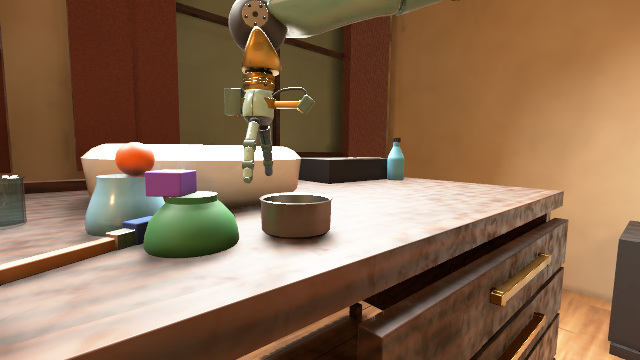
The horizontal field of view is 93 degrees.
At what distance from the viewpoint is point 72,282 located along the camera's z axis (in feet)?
0.902

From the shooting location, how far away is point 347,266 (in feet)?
1.076

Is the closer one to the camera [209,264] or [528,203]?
[209,264]

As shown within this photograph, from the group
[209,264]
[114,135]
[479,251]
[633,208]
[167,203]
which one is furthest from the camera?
[633,208]

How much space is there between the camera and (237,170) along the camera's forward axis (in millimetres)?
605

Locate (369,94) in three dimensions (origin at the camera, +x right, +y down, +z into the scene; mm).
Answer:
(406, -701, 2492)

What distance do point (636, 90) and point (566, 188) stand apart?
0.653 metres

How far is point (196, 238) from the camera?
343 millimetres

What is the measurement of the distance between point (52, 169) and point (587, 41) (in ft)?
9.992

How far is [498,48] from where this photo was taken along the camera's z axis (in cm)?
225.9

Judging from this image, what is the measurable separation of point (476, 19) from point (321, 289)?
9.019 ft

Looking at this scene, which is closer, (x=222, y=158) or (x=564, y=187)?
(x=222, y=158)

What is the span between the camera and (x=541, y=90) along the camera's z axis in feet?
6.807

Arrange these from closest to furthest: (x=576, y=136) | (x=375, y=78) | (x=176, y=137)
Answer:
(x=176, y=137), (x=576, y=136), (x=375, y=78)

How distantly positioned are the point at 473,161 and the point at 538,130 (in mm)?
478

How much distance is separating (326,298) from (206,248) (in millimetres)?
148

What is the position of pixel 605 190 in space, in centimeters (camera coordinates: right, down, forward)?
(174.7, 6.4, 186.0)

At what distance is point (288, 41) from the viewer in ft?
6.622

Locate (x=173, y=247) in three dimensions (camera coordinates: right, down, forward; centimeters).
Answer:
(-16.2, 7.5, 33.7)

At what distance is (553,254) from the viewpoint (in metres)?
0.815

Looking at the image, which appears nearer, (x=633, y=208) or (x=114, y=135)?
(x=114, y=135)

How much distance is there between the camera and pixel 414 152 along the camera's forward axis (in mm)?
2832

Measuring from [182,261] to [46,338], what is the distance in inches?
5.46
